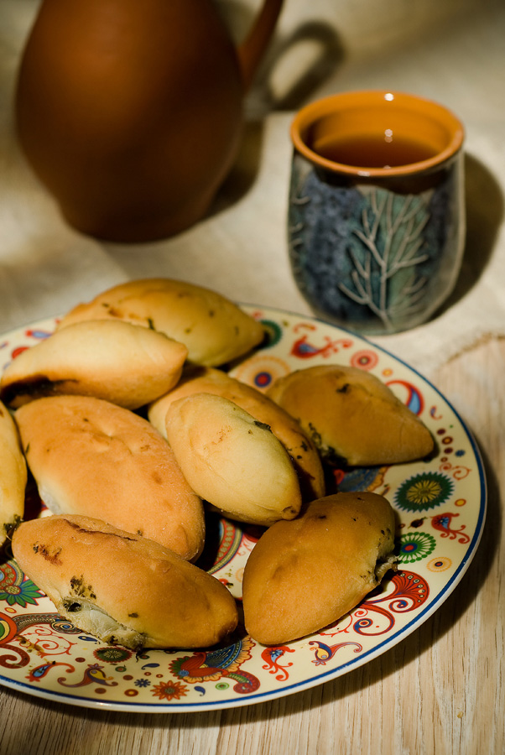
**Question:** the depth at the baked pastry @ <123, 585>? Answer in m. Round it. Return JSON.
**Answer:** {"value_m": 0.41}

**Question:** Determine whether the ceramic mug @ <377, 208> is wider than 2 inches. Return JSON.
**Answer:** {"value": true}

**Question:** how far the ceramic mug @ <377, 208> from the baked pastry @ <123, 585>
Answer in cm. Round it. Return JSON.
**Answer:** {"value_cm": 22}

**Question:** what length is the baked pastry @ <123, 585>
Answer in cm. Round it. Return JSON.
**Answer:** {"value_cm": 9}

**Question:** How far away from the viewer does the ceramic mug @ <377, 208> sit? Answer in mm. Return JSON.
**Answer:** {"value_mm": 530}

